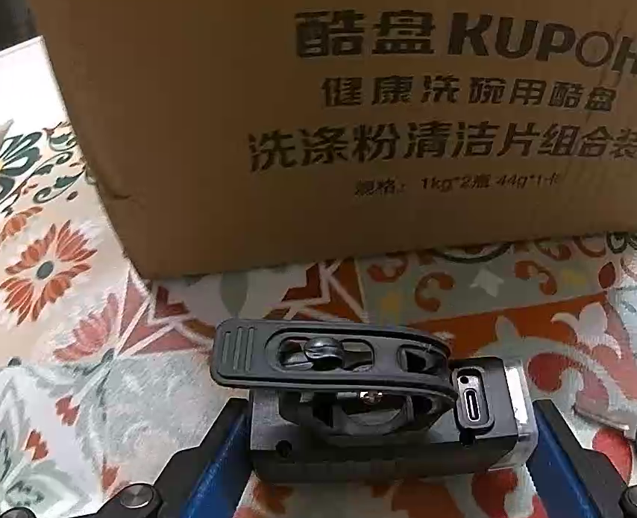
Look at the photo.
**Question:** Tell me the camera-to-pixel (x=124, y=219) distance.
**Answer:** 14.2 centimeters

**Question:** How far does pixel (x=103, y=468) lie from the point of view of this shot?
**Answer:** 12.1 centimeters

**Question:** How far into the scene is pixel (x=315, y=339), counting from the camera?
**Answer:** 8.7 centimeters

